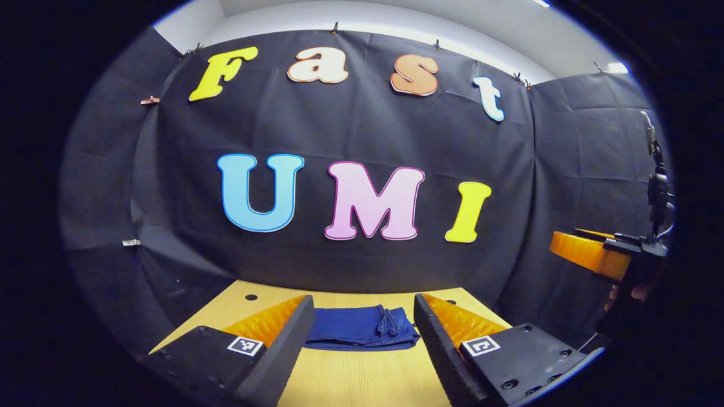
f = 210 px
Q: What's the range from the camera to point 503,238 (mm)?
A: about 847 mm
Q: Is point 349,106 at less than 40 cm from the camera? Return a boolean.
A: false
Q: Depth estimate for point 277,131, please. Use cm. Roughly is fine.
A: about 69 cm
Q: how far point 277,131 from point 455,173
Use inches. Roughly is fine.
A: about 29 in
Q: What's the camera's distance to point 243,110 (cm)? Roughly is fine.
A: about 67 cm
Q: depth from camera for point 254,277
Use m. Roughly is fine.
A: about 0.78 m
